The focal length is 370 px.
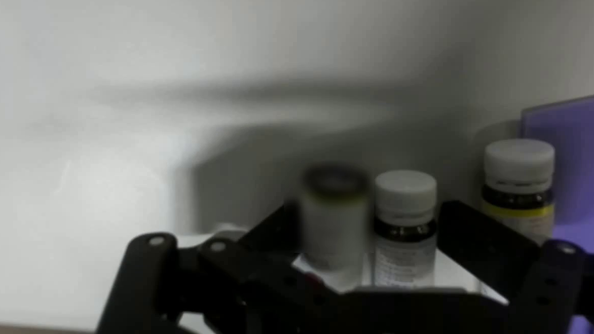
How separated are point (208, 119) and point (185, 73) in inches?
0.70

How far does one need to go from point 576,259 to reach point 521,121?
0.058 metres

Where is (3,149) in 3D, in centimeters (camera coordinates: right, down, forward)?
(-10.6, -0.6, 13.5)

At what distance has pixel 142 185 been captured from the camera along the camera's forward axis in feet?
0.470

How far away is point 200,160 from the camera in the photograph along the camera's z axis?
142 mm

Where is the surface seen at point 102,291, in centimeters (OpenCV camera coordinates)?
(-8.2, 5.3, 15.8)

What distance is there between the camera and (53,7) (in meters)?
0.122

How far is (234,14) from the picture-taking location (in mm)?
126

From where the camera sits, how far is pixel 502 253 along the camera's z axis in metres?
0.102

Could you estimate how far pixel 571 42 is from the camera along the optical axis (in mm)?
136

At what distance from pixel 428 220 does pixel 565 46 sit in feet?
0.268

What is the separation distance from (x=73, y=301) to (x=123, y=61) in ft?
0.343

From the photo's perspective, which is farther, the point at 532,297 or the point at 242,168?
the point at 242,168

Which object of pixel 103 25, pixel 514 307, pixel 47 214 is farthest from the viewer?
pixel 47 214

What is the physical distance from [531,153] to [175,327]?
127mm

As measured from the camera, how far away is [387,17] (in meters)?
0.129

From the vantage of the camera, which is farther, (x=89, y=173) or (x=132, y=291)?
(x=89, y=173)

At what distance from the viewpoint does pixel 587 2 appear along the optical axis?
5.19 inches

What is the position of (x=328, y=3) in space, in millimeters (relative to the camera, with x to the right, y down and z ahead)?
(11, -56, 126)

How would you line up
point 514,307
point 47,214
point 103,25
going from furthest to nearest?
1. point 47,214
2. point 103,25
3. point 514,307

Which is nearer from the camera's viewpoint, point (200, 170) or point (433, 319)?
point (433, 319)

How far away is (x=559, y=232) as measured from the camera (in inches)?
6.36

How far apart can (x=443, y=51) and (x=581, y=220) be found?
9.8cm
